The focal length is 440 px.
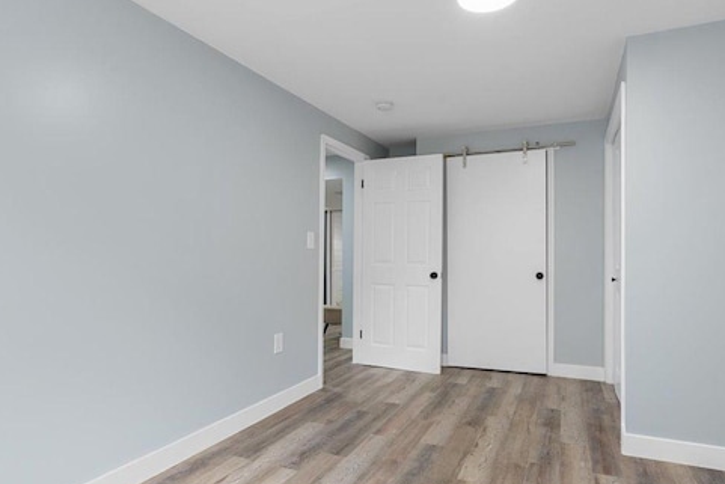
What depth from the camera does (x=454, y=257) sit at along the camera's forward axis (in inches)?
172

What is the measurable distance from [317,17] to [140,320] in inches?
68.5

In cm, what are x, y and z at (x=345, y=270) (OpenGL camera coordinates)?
(-18, -34, -521)

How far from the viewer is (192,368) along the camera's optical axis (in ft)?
8.10

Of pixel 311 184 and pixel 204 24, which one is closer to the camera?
pixel 204 24

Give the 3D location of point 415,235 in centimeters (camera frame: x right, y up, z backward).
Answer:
(52, 6, -427)

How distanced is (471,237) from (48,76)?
343 cm

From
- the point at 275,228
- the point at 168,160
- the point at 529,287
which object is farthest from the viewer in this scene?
the point at 529,287

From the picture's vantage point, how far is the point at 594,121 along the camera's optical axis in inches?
154

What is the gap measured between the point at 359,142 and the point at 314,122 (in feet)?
2.82

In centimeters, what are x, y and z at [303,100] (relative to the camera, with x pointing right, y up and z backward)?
(-45, 110, -349)

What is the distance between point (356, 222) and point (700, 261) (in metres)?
2.98

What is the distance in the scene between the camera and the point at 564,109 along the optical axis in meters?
3.64

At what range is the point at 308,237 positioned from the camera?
3.51 m

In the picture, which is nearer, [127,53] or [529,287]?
[127,53]

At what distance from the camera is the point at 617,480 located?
2102 mm

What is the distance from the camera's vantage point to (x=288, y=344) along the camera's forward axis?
326 cm

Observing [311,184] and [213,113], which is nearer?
[213,113]

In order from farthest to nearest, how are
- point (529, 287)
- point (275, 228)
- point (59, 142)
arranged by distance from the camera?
point (529, 287), point (275, 228), point (59, 142)

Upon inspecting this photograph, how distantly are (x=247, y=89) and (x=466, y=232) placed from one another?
7.93ft

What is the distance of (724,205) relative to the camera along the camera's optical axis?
7.12 feet

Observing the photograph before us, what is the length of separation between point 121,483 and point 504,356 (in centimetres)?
321

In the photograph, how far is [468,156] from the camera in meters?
4.35
